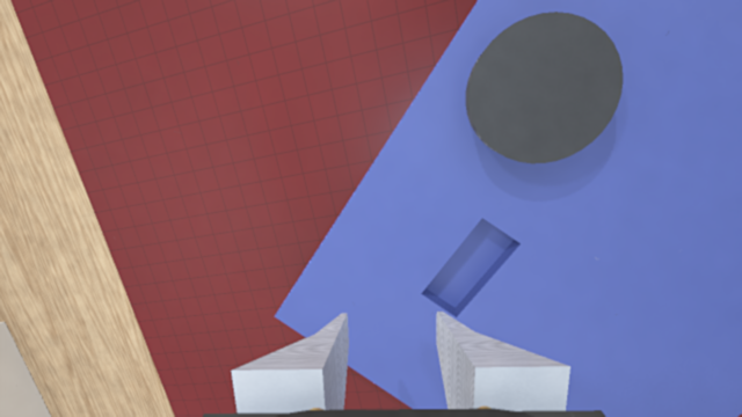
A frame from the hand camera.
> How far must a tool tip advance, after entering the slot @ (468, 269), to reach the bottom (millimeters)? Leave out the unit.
9
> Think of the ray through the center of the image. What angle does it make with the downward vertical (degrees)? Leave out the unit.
18
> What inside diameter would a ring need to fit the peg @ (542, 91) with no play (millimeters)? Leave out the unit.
51
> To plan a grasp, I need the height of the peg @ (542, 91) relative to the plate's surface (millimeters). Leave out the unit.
13
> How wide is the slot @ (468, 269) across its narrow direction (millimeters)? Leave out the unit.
20
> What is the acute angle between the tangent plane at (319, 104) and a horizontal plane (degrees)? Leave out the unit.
0
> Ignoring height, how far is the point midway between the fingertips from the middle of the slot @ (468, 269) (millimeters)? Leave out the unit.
32
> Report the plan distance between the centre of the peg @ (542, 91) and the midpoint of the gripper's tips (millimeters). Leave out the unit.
98
